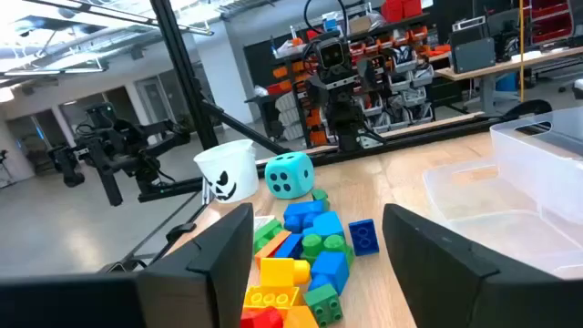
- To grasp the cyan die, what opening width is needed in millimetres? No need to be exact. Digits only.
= 107
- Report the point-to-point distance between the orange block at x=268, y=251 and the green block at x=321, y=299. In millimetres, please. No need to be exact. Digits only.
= 117
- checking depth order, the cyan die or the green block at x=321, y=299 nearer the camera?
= green block
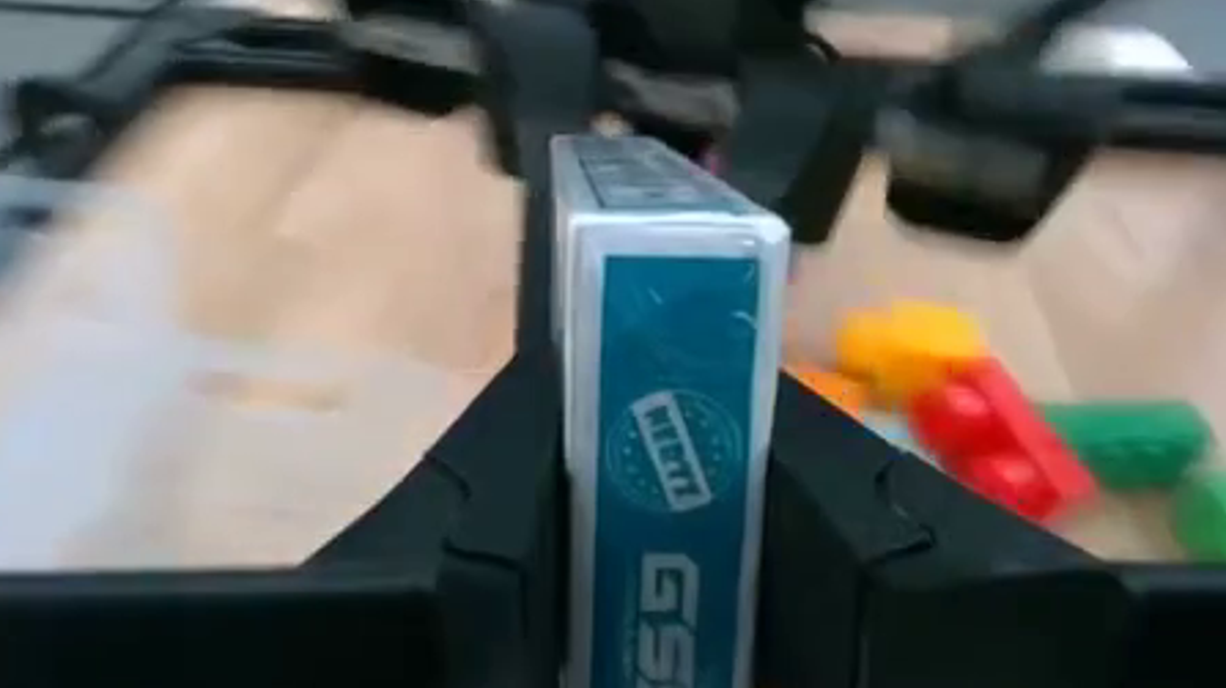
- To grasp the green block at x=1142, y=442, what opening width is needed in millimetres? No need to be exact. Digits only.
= 34
